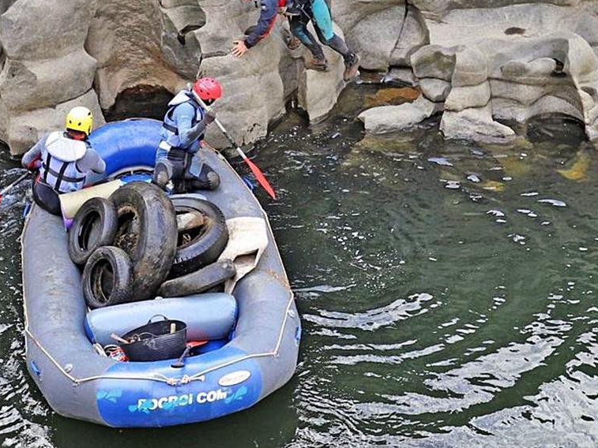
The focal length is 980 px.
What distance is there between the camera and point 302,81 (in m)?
12.2

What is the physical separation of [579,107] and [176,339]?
661 centimetres

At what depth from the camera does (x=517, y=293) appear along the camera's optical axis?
9.40m

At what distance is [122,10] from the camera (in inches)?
473

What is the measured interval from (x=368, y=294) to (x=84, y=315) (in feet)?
8.94

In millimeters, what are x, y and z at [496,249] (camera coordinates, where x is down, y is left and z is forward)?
(262, -2011, 9989)

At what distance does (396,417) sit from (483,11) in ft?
22.1

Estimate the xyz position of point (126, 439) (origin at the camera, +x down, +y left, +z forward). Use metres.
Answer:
(1.74, 1.38, 7.82)

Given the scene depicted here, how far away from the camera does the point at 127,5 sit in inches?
472

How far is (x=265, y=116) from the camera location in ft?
38.6

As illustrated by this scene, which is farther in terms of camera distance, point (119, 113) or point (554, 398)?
point (119, 113)

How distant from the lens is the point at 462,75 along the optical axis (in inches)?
470

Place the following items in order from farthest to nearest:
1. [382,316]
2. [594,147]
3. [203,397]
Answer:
[594,147], [382,316], [203,397]

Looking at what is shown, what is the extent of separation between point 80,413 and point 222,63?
16.6ft

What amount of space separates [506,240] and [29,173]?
5.31 meters

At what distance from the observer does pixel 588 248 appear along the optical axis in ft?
32.8

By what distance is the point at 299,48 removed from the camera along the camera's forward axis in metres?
12.2

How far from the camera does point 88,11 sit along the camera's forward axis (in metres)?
11.0

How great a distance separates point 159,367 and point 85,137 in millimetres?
3021

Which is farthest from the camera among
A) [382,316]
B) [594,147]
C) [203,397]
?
[594,147]

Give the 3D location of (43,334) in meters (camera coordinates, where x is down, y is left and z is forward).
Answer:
(0.89, 2.06, 7.86)

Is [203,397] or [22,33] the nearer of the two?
[203,397]

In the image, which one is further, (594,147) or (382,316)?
(594,147)
